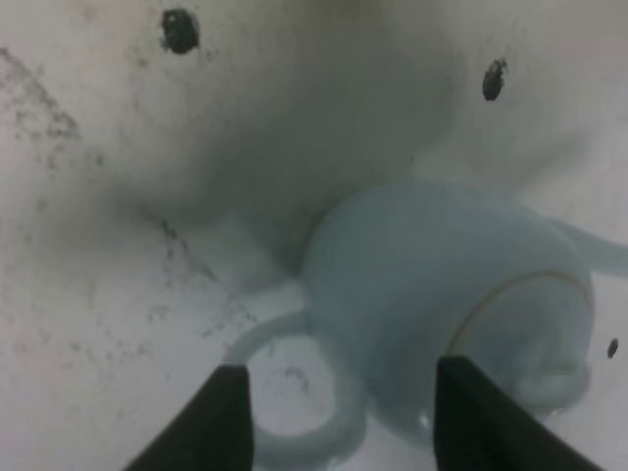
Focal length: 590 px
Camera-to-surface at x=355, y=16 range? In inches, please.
roughly 6.7 in
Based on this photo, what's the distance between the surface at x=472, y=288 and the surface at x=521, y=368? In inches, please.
roughly 0.8 in
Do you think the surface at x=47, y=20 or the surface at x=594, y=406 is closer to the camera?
the surface at x=594, y=406
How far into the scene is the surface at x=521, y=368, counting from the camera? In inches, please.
roughly 5.6 in
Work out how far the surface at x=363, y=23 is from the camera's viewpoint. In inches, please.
roughly 6.8 in
